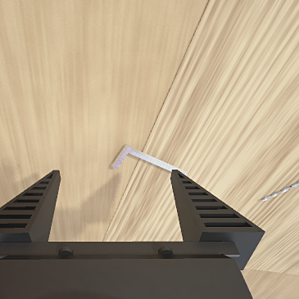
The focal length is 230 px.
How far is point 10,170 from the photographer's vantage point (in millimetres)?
164

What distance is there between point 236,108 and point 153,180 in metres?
0.08

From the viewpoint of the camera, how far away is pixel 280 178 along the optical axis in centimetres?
21.2

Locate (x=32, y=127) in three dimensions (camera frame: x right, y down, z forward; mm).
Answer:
(-81, -15, 146)

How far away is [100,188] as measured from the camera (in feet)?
0.62

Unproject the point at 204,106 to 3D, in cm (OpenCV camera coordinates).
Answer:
(3.5, -2.9, 15.7)

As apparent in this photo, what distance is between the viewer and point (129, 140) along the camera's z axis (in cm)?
16.5

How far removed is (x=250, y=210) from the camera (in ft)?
0.77

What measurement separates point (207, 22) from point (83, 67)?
0.239 feet

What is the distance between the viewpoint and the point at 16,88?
0.421 feet

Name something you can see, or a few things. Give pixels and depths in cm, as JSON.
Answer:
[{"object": "hex key", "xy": [143, 156], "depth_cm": 16.9}]

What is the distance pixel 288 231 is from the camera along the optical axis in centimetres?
26.4

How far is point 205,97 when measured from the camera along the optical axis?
0.503ft
